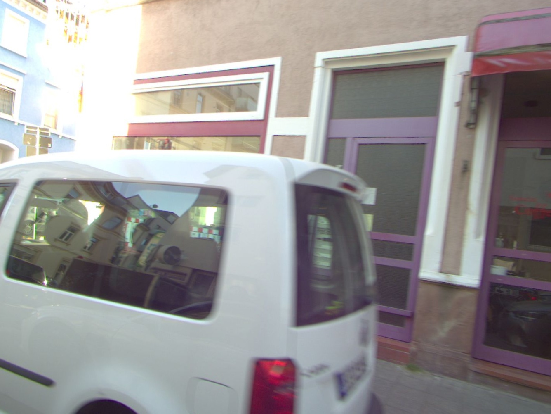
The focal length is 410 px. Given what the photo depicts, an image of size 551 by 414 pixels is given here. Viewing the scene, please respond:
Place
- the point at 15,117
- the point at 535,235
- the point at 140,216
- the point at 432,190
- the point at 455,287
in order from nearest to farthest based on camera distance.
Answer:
the point at 140,216
the point at 455,287
the point at 432,190
the point at 535,235
the point at 15,117

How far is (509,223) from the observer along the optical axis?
8461 mm

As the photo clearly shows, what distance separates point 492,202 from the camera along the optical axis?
4.99 m

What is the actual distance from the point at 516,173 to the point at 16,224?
29.8 feet

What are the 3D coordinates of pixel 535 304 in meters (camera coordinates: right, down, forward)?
(3.91, 1.44, 6.60)

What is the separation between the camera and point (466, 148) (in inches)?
195

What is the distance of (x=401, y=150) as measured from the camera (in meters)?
5.36

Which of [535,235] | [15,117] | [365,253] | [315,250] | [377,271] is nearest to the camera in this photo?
[315,250]

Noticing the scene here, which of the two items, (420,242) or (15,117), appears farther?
(15,117)

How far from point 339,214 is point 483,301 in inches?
141

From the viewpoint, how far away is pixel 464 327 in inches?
187

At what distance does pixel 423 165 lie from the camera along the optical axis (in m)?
5.28

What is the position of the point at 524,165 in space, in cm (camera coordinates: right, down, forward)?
(487, -76, 869)

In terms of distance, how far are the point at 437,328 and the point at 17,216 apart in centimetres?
445

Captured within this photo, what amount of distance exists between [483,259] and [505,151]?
4.06 feet

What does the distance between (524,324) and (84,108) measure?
8452 millimetres

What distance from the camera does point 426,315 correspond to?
4886 mm

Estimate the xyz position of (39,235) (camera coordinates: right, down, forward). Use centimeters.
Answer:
(-132, 15, 214)

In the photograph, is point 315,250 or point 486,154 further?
point 486,154

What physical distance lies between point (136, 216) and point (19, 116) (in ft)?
73.0

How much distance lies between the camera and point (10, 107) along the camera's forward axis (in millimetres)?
19953

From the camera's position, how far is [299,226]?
5.32 feet

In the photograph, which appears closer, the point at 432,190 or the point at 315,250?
the point at 315,250
